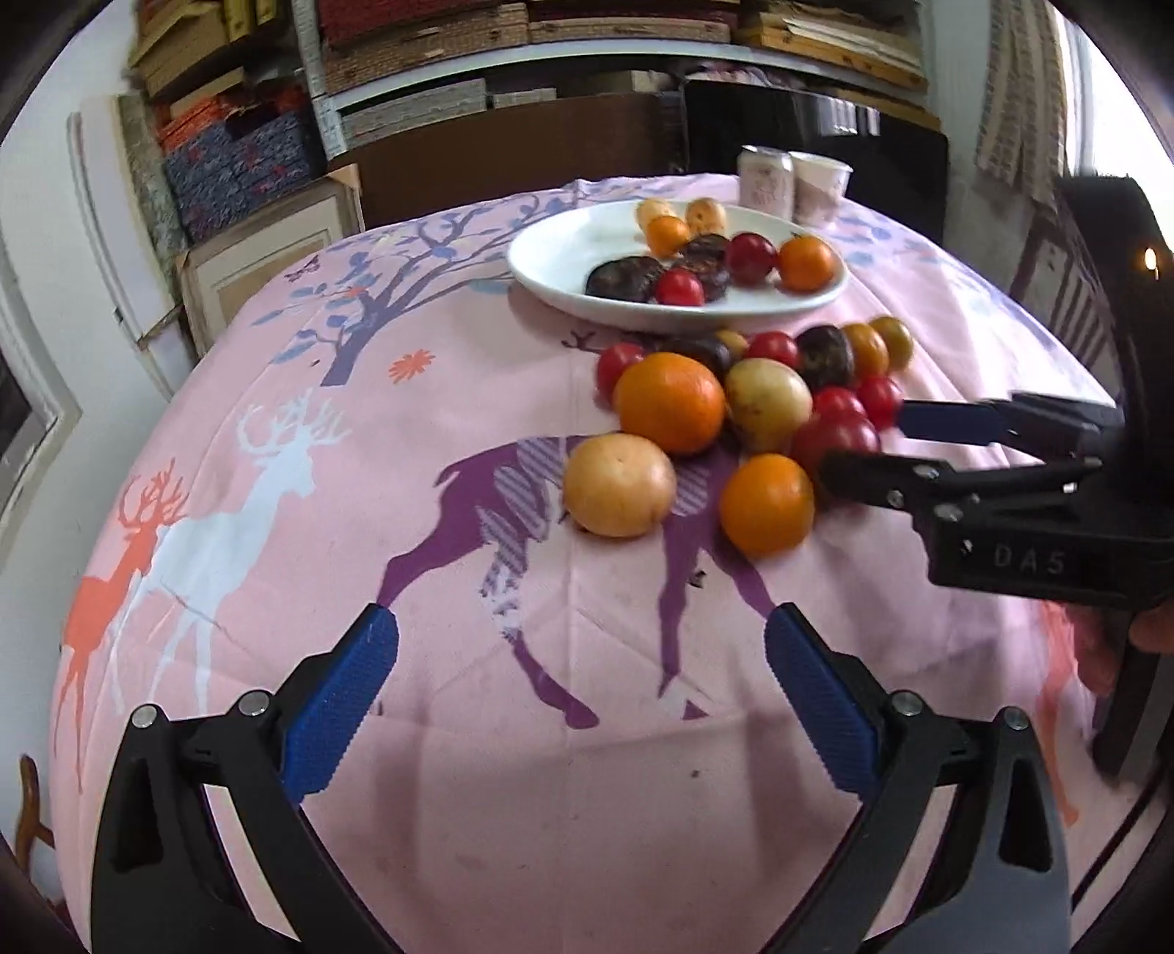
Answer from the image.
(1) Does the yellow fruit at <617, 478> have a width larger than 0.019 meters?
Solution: Yes
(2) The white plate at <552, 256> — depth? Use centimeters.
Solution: 33.4
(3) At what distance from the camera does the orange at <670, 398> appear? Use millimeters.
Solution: 172
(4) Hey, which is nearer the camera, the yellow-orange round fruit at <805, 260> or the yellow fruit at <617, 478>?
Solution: yellow fruit
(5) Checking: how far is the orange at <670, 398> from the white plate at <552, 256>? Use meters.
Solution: 0.229
